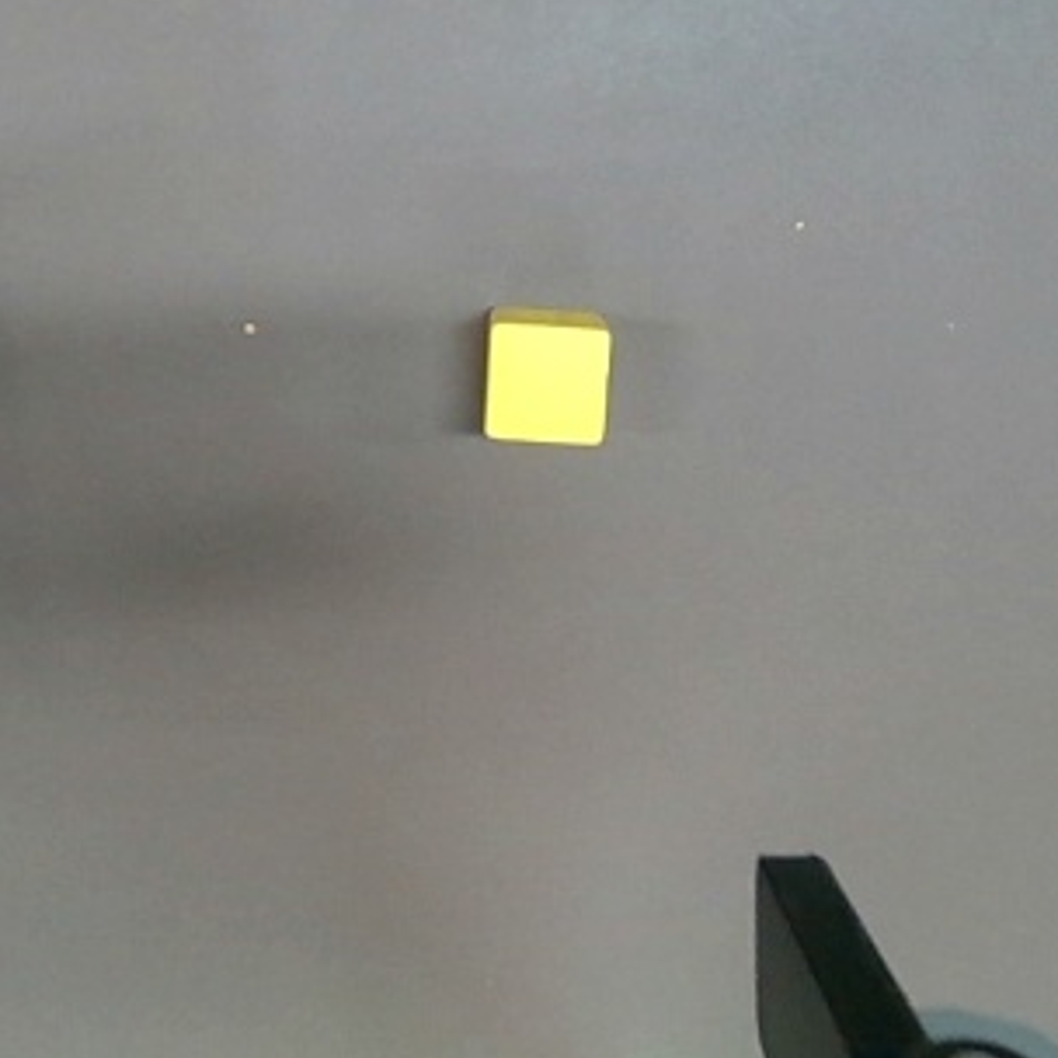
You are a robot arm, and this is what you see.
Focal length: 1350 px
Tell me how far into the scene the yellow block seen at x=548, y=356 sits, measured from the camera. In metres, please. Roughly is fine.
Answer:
Its depth is about 0.56 metres.
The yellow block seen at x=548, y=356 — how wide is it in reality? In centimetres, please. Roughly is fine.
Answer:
Best guess: 5 centimetres.
